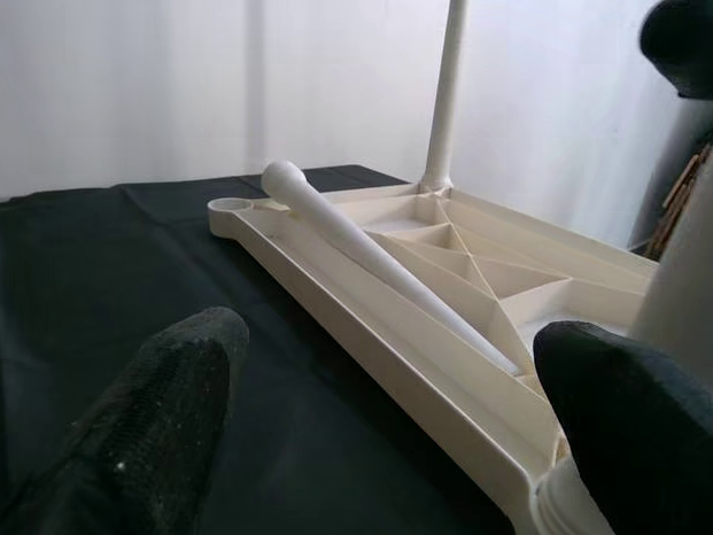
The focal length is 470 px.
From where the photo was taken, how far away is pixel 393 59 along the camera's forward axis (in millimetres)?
827

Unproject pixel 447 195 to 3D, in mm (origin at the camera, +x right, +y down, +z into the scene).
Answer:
(119, -94, 617)

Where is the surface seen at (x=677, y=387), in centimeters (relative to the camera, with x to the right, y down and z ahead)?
(4.5, 1.7, 6.5)

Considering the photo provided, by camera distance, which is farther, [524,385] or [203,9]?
[203,9]

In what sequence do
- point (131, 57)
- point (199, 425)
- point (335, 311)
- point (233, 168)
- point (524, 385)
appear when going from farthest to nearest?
1. point (233, 168)
2. point (131, 57)
3. point (335, 311)
4. point (524, 385)
5. point (199, 425)

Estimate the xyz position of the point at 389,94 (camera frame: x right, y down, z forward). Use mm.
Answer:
(60, -313, 850)

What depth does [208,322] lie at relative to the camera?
0.291ft

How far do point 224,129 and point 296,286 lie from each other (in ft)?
1.341

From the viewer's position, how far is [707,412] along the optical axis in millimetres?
61

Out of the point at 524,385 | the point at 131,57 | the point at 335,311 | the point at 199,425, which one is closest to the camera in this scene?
the point at 199,425

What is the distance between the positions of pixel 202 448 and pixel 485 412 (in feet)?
0.738

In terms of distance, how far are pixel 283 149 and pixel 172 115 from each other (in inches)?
7.21

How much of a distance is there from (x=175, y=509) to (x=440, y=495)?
0.186 metres

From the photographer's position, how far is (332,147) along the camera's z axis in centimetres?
81.8

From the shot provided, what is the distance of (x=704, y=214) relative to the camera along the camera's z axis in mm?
135

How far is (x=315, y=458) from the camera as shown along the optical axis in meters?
0.238

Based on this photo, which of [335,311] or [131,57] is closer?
[335,311]

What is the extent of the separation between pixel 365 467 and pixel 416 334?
10.9cm

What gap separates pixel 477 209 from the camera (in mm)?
561

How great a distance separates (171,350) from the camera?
0.073 m

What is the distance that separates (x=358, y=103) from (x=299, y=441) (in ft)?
2.250

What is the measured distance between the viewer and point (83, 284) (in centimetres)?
37.7

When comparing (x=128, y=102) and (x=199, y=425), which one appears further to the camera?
(x=128, y=102)
